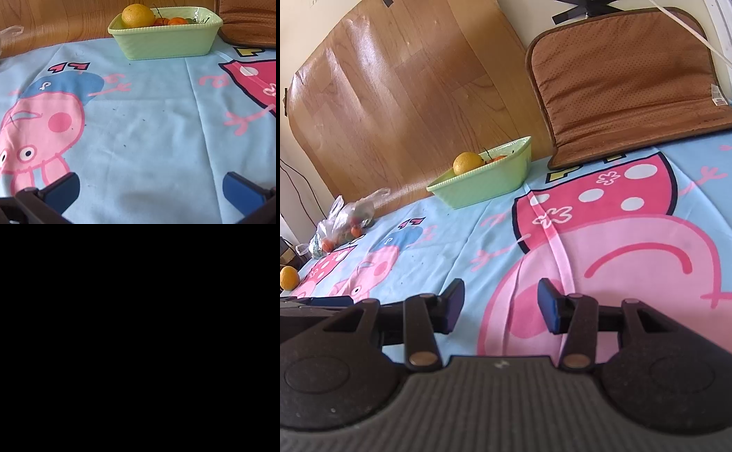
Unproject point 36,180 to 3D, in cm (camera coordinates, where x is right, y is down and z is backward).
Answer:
(-9.2, 6.1, -18.5)

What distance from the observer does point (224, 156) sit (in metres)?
0.18

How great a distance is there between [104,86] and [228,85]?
0.15 metres

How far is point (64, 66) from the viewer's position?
35.9 cm

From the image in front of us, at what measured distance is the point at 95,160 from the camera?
0.20 metres

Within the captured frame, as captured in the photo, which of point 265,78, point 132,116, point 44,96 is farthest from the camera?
point 44,96

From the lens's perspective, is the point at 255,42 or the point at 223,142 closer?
the point at 223,142

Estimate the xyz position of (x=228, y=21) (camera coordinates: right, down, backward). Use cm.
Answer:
(19.0, -19.7, -43.6)

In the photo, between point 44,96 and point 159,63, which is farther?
point 159,63

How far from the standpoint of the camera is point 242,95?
0.24 meters

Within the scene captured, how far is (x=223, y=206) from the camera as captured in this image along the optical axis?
0.478ft

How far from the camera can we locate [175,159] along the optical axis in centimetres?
18.6

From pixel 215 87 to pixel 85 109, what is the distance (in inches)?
6.06

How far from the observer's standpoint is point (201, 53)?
1.073 ft

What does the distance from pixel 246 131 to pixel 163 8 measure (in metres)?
0.33

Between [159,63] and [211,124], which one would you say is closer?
[211,124]

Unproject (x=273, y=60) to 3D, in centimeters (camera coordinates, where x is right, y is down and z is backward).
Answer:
(20.3, -8.1, -29.8)

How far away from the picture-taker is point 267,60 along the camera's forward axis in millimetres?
299

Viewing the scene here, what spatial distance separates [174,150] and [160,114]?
0.05 metres

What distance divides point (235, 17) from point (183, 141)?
1.201 ft

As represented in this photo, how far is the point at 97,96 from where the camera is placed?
0.28 m

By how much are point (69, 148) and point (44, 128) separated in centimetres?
5.3

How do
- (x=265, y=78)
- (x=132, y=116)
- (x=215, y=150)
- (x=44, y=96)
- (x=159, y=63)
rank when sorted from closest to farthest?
(x=215, y=150), (x=132, y=116), (x=265, y=78), (x=44, y=96), (x=159, y=63)
